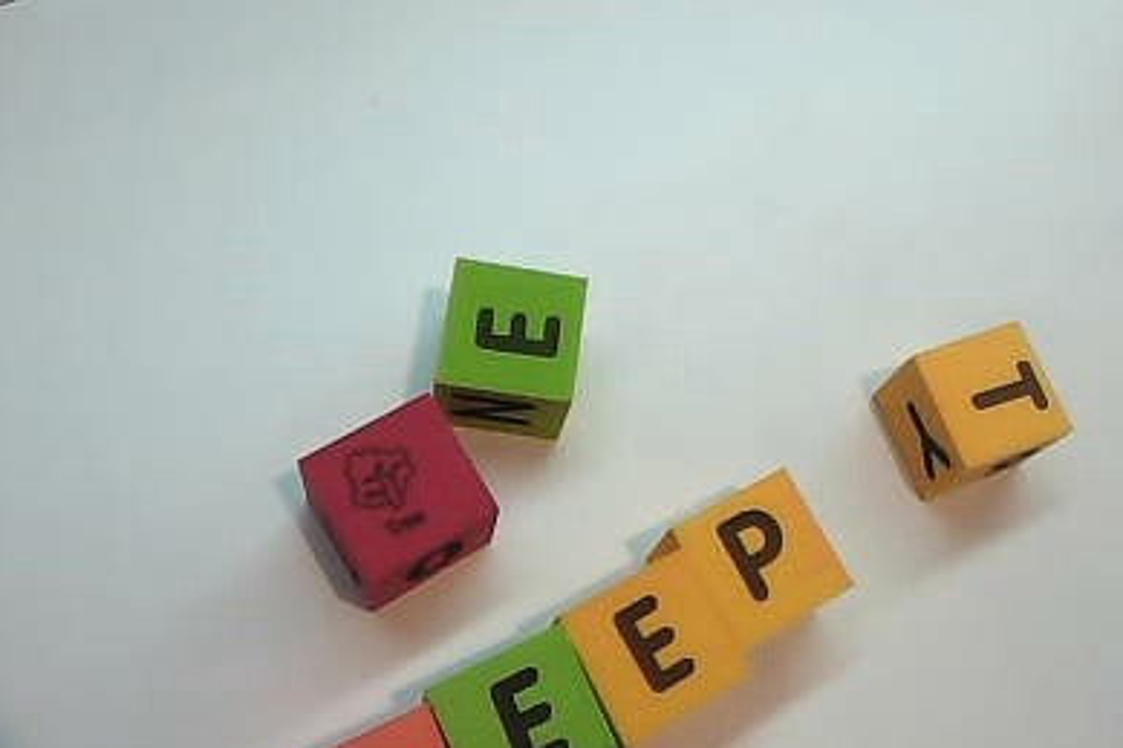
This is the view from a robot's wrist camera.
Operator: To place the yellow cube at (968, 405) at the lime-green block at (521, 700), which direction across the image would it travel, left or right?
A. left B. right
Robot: A. left
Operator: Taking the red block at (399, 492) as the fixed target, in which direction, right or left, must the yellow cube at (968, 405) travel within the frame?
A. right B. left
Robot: B. left
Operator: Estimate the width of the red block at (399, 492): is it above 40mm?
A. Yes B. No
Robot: A. Yes
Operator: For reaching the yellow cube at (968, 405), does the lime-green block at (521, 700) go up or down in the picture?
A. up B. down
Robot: A. up
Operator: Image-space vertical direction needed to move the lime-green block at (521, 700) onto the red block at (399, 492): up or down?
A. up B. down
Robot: A. up
